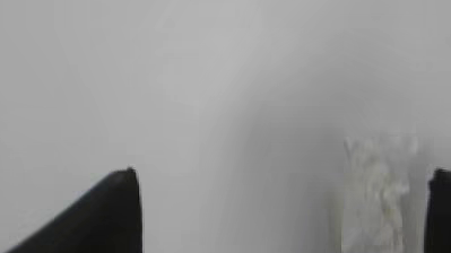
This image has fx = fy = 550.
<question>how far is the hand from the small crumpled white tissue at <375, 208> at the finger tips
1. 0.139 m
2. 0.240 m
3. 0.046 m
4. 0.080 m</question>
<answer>2</answer>
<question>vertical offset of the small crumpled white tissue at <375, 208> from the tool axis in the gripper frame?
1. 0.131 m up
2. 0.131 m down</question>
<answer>2</answer>
